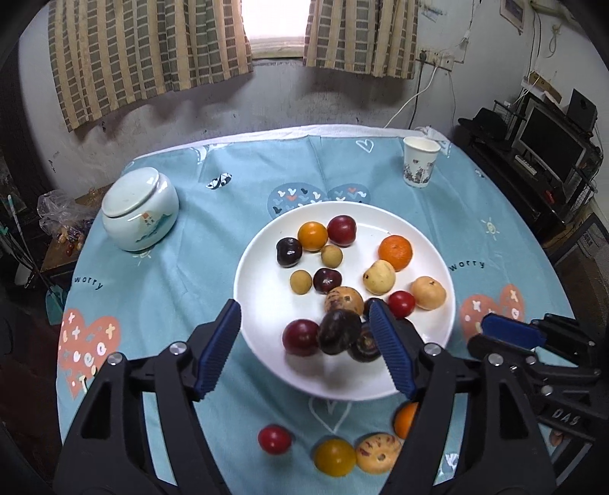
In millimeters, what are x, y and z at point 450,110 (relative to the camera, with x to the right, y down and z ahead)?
(783, -699, 928)

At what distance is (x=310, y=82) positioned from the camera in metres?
0.80

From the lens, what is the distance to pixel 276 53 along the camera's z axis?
67.2cm

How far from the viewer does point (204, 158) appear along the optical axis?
439mm

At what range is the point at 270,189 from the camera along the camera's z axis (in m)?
0.38

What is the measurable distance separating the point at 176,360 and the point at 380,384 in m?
0.19

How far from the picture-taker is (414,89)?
33.22 inches

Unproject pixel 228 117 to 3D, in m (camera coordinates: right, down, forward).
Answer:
(-0.318, -0.519, 0.850)

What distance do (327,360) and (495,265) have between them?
30.4 cm

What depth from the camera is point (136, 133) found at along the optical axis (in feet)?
2.47

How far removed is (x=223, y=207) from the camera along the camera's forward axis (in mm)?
348

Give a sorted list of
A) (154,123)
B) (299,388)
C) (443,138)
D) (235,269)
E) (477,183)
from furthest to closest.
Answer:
(154,123), (443,138), (477,183), (235,269), (299,388)

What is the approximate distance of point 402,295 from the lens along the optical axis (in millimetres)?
232

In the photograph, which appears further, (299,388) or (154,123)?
(154,123)

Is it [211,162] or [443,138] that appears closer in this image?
[211,162]

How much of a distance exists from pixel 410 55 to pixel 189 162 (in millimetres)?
869

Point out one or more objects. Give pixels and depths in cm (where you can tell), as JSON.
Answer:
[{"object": "yellow fruit", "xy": [335, 457]}, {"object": "small red fruit", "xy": [275, 439], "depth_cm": 15.0}, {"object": "speckled fruit", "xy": [379, 453]}, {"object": "lidded jar", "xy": [139, 209], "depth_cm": 25.7}, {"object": "white plate", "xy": [301, 373], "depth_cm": 19.8}, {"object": "paper cup", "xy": [419, 162], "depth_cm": 36.0}]

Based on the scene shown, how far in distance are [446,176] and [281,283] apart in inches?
16.19
